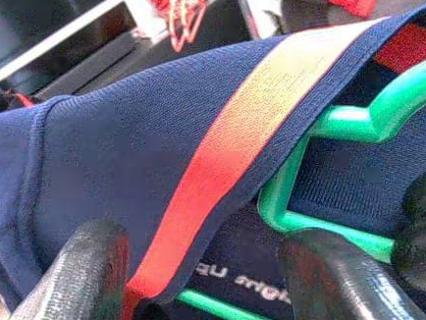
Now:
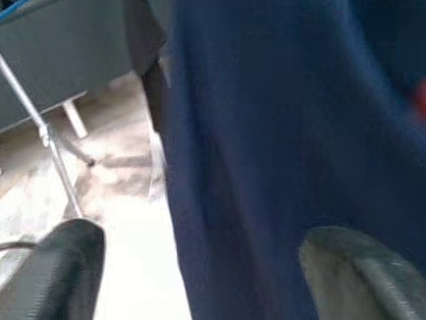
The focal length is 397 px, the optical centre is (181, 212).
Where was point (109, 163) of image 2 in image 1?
hidden
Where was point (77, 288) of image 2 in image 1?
on the gripper
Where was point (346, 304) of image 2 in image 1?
on the gripper
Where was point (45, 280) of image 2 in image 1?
on the gripper
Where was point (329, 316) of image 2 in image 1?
on the gripper
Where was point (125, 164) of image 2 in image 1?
hidden
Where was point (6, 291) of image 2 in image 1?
on the gripper
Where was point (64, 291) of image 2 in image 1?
on the gripper
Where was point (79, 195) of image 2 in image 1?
out of view
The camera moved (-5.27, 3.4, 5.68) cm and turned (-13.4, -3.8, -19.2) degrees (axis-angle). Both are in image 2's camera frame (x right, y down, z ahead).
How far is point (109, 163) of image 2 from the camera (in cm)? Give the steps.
Same point in image 1: hidden, so can't triangulate
Depth by eye ≈ 131.8 cm
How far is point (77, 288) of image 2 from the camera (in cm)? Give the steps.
Same point in image 1: it moves with the camera, so can't triangulate
Depth by eye ≈ 7.2 cm
